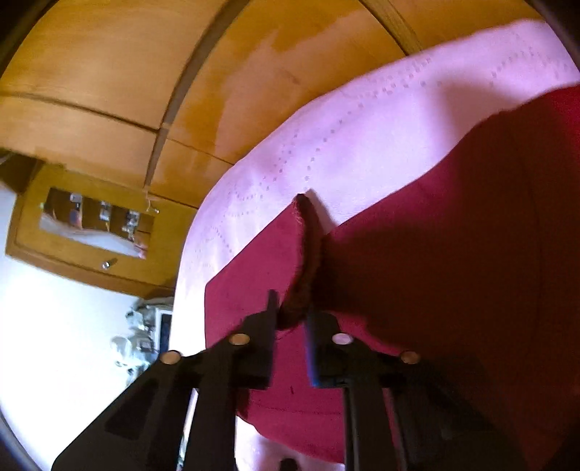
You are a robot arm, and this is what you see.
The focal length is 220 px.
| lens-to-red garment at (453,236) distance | 85 millimeters |
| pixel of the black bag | Not found |
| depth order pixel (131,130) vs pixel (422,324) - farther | Pixel (131,130) |
